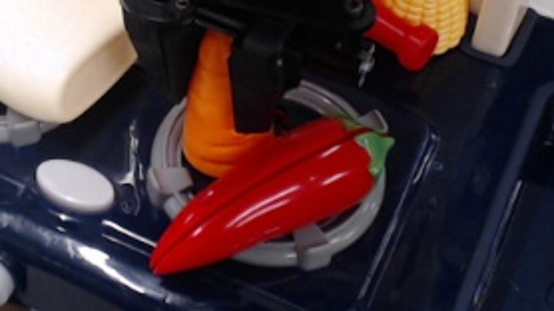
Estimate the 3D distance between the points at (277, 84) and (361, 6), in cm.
3.8
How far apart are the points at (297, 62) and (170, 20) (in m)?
0.044
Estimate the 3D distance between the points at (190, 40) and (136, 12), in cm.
3.5
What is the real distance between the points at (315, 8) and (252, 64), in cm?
2.9
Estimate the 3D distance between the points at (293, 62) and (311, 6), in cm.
2.8
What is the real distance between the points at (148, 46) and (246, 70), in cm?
3.6
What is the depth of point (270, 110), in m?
0.374
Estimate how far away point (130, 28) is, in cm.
38.0
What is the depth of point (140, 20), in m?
0.374
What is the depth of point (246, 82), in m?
0.367
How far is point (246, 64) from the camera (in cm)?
35.9
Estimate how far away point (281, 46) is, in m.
0.352
